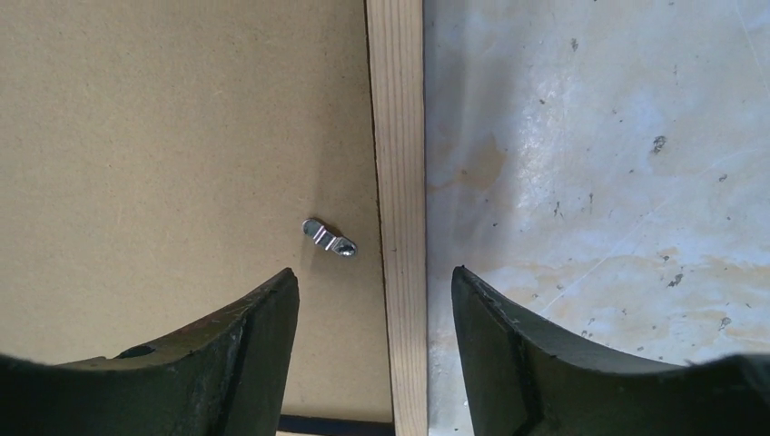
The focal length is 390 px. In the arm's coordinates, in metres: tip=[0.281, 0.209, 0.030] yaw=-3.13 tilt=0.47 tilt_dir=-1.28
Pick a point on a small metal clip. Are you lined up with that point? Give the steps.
Small metal clip: pixel (332, 242)
Spot straight below the gripper: (377, 267)
Error right in the image ≈ -0.017 m
Error up in the image ≈ 0.010 m
Image right, in the arm's axes = (cos(yaw), sin(yaw)) = (cos(-3.13), sin(-3.13)) = (-1.000, -0.012)
Image up, in the arm's axes = (-sin(yaw), cos(yaw)) = (0.012, -1.000)
Move = error right × image right + error up × image up = -0.017 × (-1.000, -0.012) + 0.010 × (0.012, -1.000) = (0.017, -0.010) m
New position = tip + move = (0.281, 0.209) + (0.017, -0.010) = (0.298, 0.199) m
Length of the move = √(0.017² + (-0.010)²) = 0.01972 m
Lined up (within 0.02 m)? 0.01972 < 0.02, so yes
